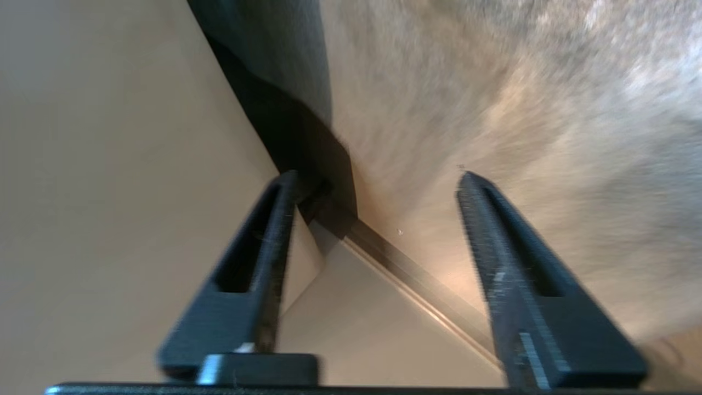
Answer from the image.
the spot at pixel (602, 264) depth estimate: 37 centimetres
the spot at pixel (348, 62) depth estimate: 40 centimetres
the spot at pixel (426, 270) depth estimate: 83 centimetres
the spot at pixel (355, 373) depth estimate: 77 centimetres
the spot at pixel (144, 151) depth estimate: 29 centimetres
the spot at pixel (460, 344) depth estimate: 78 centimetres
